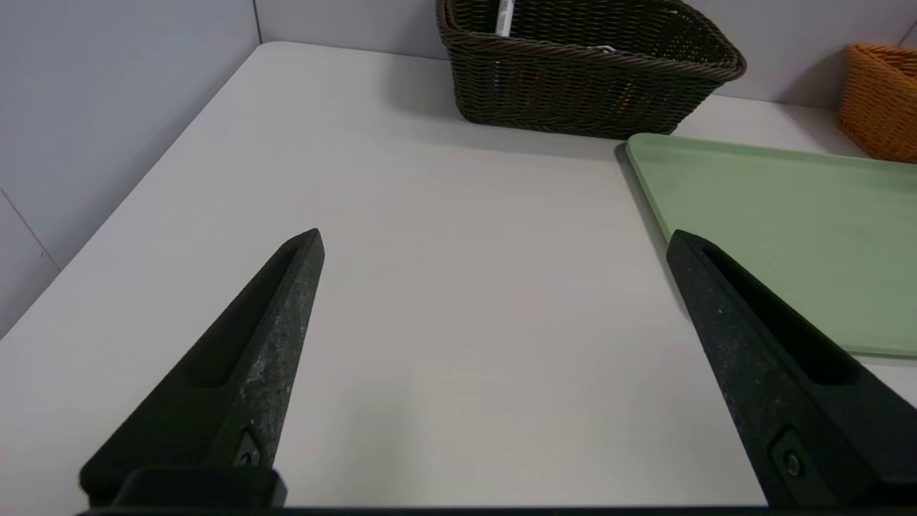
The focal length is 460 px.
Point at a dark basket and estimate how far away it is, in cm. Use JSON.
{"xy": [587, 86], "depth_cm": 43.7}
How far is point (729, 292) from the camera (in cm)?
9.4
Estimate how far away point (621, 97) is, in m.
0.449
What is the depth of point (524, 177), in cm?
42.7
